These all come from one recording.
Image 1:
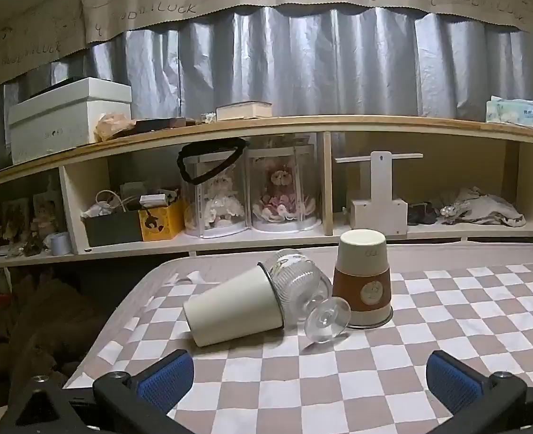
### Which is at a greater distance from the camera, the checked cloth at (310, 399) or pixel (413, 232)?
Pixel (413, 232)

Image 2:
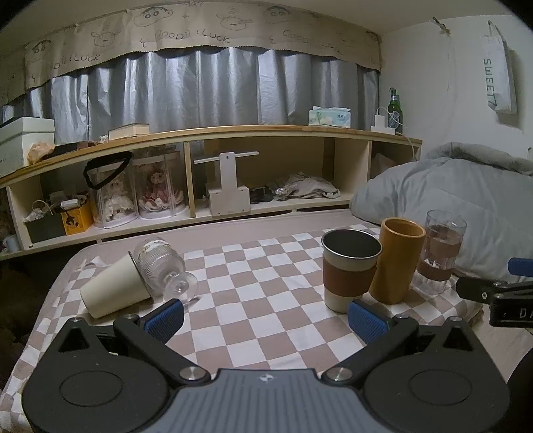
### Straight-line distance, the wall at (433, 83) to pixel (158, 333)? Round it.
About 132 centimeters

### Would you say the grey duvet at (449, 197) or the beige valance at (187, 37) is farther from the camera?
The beige valance

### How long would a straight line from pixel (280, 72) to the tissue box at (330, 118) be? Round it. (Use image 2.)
About 34 centimeters

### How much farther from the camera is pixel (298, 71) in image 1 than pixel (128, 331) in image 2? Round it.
97 centimeters

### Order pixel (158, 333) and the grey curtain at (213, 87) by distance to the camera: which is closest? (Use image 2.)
Pixel (158, 333)

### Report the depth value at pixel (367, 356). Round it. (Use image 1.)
About 35 centimeters

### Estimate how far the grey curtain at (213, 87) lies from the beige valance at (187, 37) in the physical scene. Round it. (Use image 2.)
About 27 centimeters

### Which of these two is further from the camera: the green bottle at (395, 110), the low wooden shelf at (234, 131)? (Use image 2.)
The green bottle

